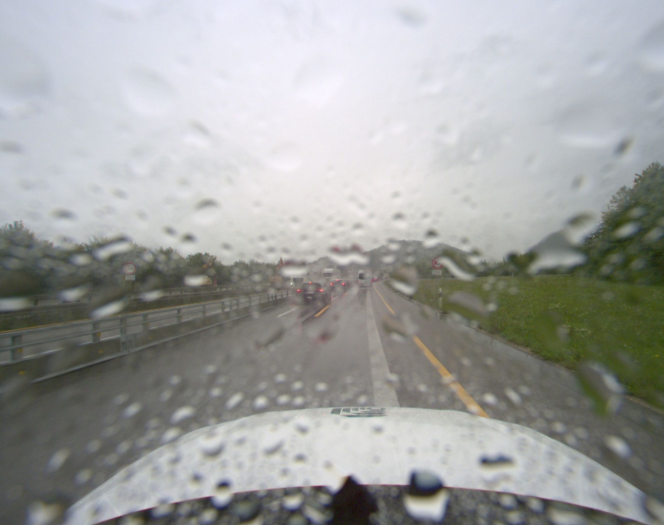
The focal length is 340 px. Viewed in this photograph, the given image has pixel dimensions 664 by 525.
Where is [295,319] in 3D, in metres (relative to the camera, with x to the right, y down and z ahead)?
(-2.01, 3.24, 19.52)

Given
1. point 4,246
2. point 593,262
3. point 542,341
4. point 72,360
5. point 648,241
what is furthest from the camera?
point 593,262

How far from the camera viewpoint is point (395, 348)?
736 cm

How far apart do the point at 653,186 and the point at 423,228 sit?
28.2 meters

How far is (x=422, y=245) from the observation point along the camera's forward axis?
2023 centimetres

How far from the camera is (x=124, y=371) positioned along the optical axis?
703 centimetres

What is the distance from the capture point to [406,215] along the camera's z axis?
66.9 ft

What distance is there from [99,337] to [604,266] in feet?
153

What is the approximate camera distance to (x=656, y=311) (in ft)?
42.2

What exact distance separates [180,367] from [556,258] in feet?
255

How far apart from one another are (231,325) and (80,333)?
24.4 feet

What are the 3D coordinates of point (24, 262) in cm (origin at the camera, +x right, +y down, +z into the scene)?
(-3354, 9, 3980)

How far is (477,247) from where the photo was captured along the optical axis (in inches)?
759

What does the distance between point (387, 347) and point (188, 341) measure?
5.67 meters

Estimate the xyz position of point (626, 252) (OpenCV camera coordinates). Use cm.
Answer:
(2829, -95, 3064)

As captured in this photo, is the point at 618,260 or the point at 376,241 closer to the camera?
the point at 376,241

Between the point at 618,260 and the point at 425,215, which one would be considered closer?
the point at 425,215

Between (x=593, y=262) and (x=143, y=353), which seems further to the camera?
(x=593, y=262)

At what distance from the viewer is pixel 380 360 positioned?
246 inches

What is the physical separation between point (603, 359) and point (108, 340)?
366 inches

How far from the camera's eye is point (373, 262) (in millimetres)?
20750

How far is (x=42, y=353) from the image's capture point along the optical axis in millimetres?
5721

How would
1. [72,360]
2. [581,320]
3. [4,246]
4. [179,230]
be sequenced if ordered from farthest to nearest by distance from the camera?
[4,246], [179,230], [581,320], [72,360]
